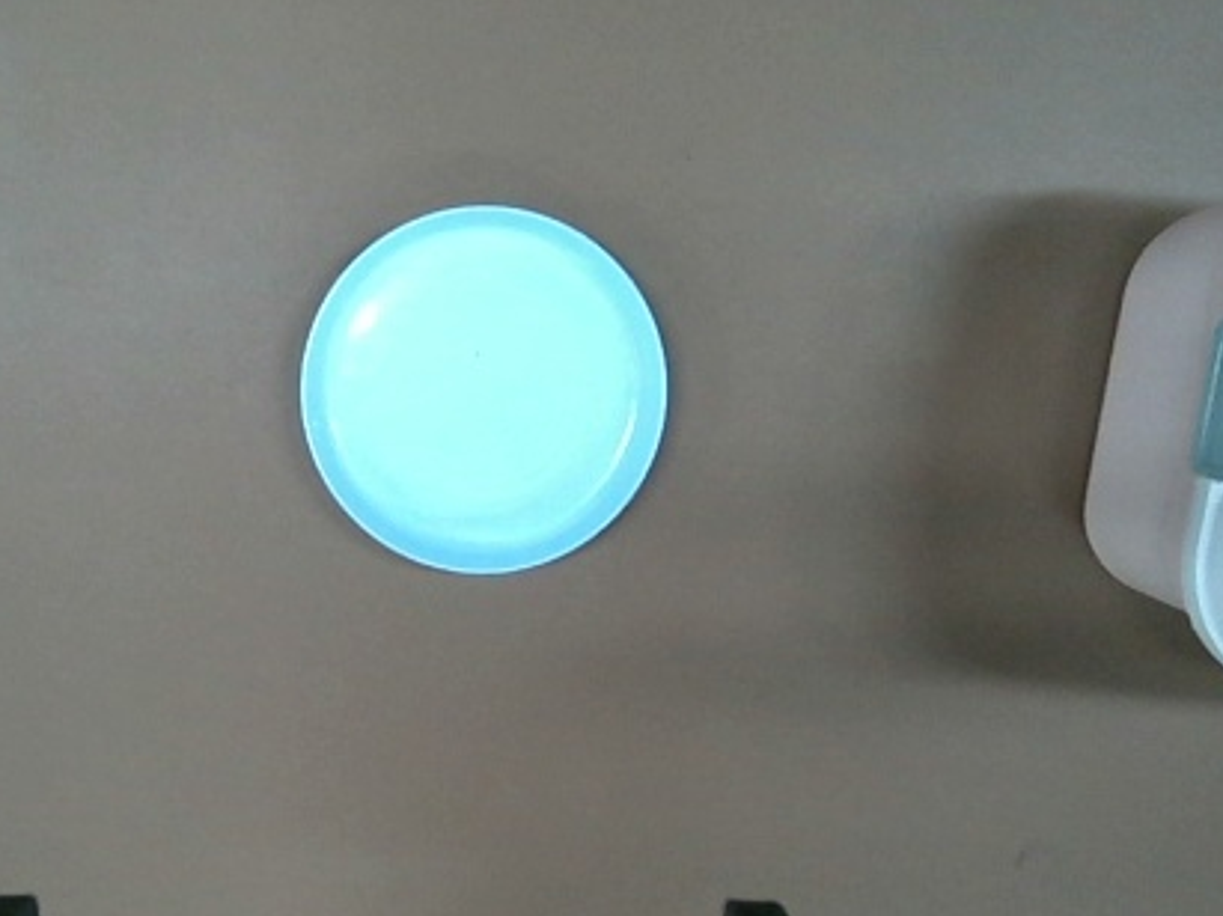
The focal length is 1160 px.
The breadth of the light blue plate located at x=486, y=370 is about 185 millimeters.
